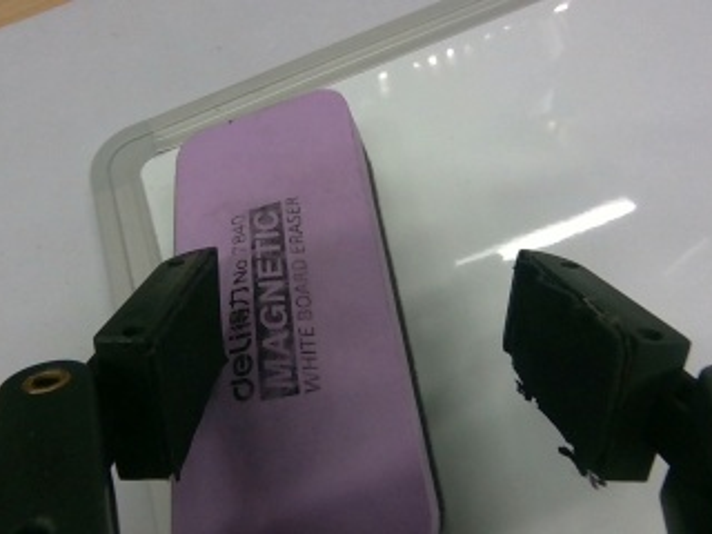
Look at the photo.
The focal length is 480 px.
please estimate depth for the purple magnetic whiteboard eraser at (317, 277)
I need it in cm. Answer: 8.7 cm
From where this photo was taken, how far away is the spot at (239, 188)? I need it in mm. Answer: 97 mm
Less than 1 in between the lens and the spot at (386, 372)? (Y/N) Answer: N
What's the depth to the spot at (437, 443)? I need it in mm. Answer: 119 mm
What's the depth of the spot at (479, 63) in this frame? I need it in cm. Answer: 17.0 cm
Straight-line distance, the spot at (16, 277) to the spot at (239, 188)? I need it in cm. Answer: 11.8 cm
